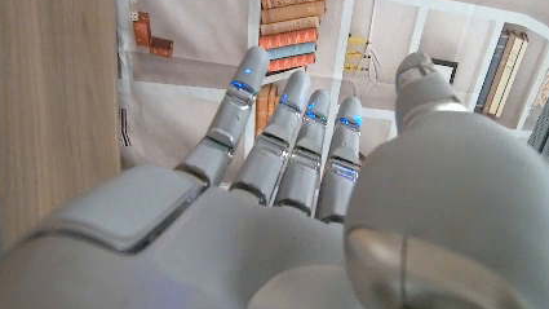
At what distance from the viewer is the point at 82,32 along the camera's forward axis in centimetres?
37.4

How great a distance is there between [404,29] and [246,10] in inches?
11.08

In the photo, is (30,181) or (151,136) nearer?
(30,181)

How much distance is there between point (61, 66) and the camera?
34.4cm

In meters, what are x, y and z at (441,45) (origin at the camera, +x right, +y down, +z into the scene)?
(0.316, -0.190, 0.504)

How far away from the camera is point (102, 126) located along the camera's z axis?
17.89 inches

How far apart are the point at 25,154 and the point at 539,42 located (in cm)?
82.3

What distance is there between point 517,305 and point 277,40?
491 millimetres

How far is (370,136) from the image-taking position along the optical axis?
575mm

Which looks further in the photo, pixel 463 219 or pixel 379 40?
pixel 379 40

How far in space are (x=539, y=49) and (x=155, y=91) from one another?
29.15 inches

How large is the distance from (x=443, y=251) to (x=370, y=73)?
20.60 inches

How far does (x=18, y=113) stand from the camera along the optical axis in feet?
0.961

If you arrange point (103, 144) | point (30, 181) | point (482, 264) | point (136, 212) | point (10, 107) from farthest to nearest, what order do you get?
point (103, 144) → point (30, 181) → point (10, 107) → point (136, 212) → point (482, 264)

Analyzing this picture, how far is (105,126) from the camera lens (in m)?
0.462

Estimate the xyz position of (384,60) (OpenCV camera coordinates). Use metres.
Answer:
(0.206, -0.163, 0.509)

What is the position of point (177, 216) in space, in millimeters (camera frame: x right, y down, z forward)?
(-23, 13, 72)

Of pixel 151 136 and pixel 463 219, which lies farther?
pixel 151 136

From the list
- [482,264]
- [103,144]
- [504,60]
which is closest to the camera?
[482,264]

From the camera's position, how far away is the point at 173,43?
1.566 feet

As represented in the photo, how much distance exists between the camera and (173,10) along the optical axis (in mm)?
459

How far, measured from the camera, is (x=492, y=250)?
0.132ft

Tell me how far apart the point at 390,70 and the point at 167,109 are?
0.411 metres
